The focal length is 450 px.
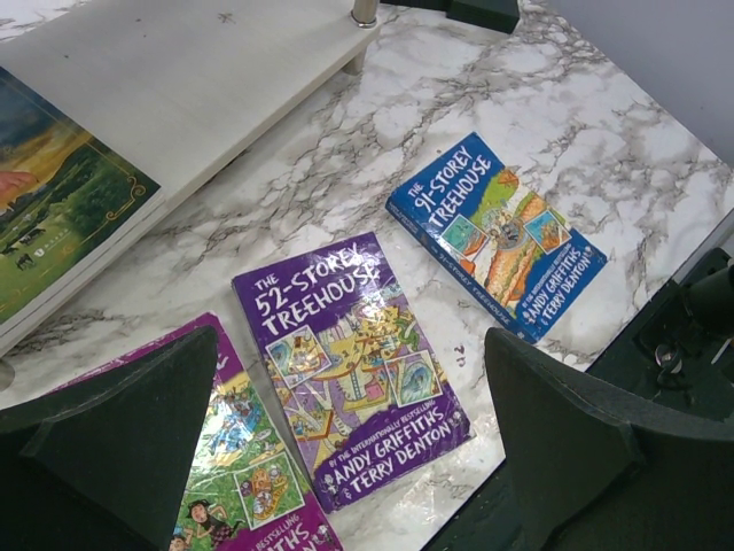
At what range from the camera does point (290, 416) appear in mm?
335

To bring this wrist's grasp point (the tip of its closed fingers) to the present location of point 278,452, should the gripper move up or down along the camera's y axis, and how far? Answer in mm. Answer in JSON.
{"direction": "down", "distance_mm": 101}

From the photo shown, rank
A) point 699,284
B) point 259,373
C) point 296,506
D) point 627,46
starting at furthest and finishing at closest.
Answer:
point 627,46
point 699,284
point 259,373
point 296,506

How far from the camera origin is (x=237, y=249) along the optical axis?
1.328 feet

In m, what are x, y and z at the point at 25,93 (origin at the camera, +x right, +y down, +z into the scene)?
(-0.247, -0.134, 0.318)

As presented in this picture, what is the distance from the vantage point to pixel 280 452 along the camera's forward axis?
0.31m

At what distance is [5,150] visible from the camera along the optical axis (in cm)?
30.2

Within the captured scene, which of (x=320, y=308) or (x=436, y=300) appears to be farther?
(x=436, y=300)

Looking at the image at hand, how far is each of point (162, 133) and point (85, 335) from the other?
6.73 inches

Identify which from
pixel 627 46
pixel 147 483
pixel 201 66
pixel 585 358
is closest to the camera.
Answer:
pixel 147 483

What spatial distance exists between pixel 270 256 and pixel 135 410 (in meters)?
0.32

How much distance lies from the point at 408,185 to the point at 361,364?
188 millimetres

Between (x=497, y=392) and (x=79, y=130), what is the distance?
13.19 inches

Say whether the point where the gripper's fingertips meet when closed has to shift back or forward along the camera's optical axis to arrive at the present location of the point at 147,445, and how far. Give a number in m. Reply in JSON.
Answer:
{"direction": "back", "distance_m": 0.048}

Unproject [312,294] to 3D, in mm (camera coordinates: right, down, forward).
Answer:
(-49, 11, 378)

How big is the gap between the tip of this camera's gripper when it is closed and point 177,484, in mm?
65

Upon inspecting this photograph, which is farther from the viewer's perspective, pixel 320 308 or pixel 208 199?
pixel 208 199

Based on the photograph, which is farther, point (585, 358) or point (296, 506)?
point (585, 358)

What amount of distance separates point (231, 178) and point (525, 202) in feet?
0.98

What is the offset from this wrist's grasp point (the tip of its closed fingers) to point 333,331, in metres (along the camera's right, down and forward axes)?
(-0.024, 0.022, 0.220)

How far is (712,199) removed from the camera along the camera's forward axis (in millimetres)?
584

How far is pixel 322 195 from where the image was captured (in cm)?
45.0

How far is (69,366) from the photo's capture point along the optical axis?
0.34 metres

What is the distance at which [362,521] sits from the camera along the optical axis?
33.6 centimetres

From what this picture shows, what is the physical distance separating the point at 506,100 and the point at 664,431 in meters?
0.58

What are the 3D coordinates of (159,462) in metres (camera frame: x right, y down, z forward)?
(-0.051, 0.044, 0.108)

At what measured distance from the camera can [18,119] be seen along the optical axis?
0.31 meters
